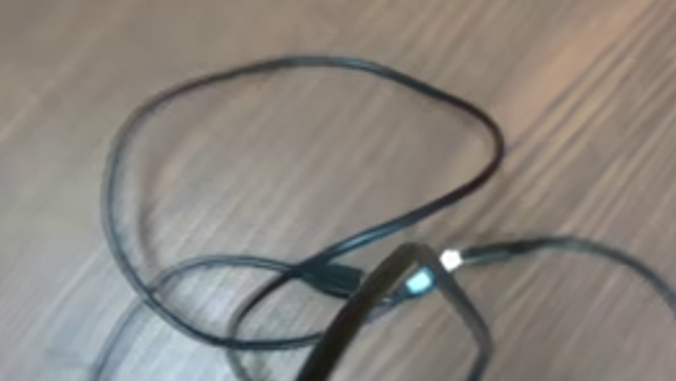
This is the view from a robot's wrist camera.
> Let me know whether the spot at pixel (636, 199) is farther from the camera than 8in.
Yep.
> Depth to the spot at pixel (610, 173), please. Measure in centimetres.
Depth: 46.2cm.
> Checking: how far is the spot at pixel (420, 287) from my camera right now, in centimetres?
That's 44.4cm.
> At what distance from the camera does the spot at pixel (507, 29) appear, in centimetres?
Somewhere near 47.9cm.
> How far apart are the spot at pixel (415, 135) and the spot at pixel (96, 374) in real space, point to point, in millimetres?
Estimated: 211mm.
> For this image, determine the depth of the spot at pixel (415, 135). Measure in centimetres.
I'd say 46.3cm.
